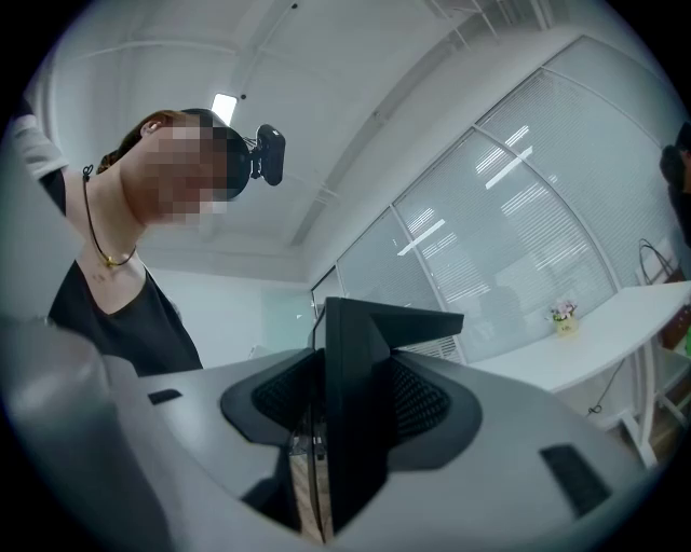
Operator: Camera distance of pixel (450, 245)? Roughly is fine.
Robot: 1.08 metres
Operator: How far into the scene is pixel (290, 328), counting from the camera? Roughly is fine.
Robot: 2.29 metres
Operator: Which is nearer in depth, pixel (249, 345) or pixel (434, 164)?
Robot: Pixel (434, 164)
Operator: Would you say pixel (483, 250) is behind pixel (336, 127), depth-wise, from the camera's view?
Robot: No
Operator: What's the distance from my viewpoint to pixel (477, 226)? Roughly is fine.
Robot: 0.93 metres
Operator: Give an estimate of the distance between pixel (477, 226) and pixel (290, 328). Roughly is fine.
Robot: 2.49 metres
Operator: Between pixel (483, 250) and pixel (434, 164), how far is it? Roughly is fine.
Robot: 0.88 metres
